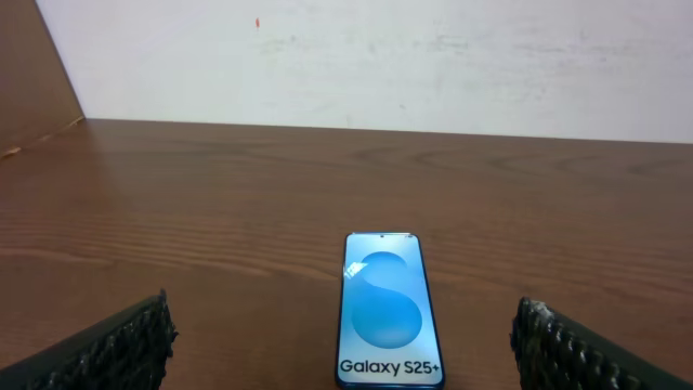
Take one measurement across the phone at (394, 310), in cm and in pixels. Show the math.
Actual size ≈ 7.4 cm
Edge pixels: (340, 310), (432, 310)
Size in pixels = 432 - 340 = 92 px
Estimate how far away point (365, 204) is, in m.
0.42
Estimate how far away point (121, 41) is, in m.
0.56
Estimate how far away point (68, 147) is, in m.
0.54
